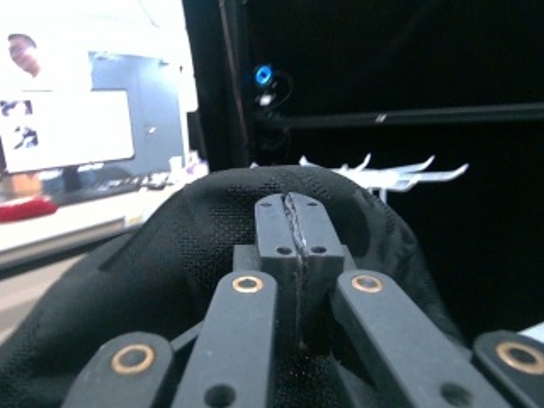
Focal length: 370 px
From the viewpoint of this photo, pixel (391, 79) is 1.28 metres away.
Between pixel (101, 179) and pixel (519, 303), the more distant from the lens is pixel (101, 179).
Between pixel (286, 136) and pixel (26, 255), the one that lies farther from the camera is pixel (286, 136).
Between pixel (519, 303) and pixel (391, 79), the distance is 0.82 metres.
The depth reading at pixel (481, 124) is 1.15 metres.
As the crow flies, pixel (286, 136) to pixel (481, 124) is 0.73 metres.
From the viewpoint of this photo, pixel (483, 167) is 1.17 metres away.
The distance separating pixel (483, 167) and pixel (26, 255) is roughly 1.41 metres.
